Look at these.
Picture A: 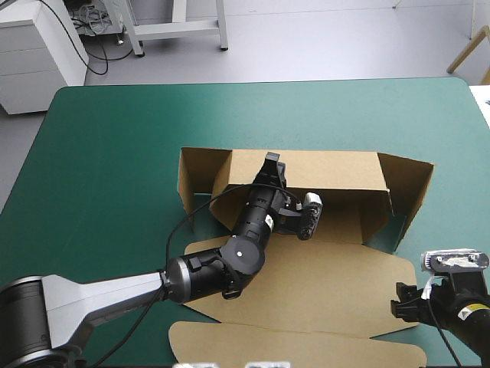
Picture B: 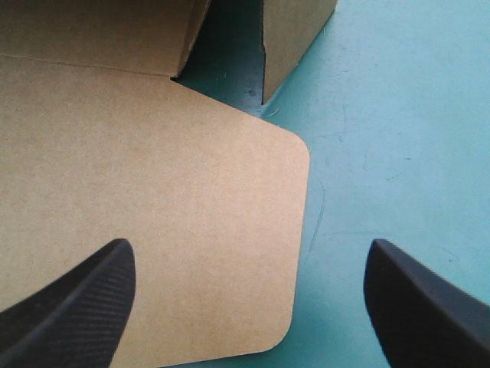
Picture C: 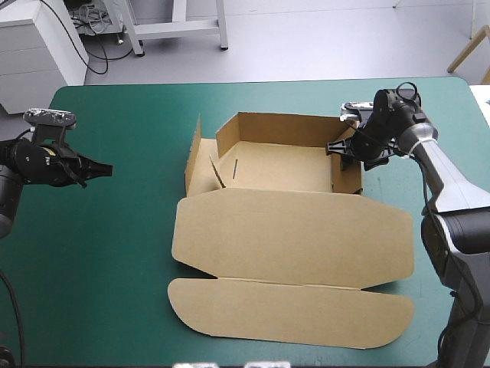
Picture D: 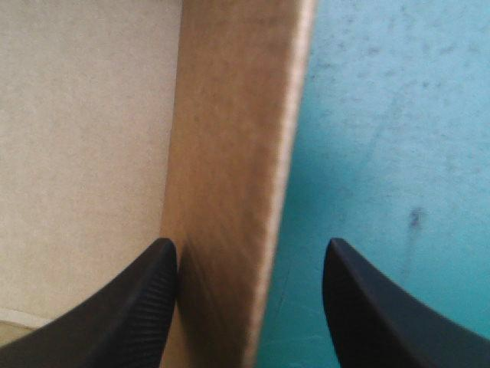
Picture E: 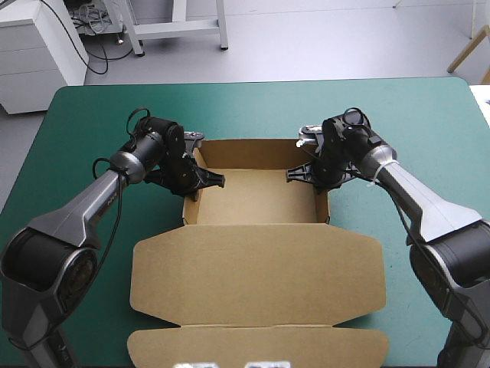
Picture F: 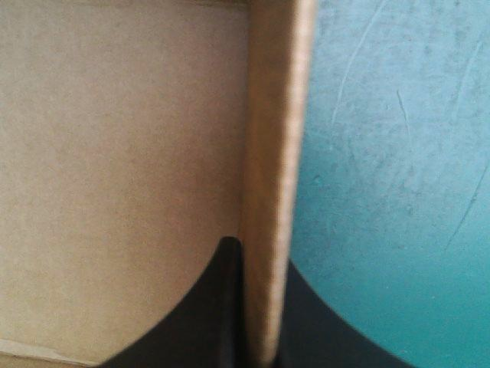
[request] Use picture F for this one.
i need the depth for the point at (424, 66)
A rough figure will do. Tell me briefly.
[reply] Roughly 156 mm.
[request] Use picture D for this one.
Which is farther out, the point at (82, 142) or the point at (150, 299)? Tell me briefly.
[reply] Farther: the point at (82, 142)
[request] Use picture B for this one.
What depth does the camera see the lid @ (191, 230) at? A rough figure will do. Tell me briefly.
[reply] Its depth is about 222 mm.
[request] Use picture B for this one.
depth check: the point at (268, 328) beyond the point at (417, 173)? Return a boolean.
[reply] False
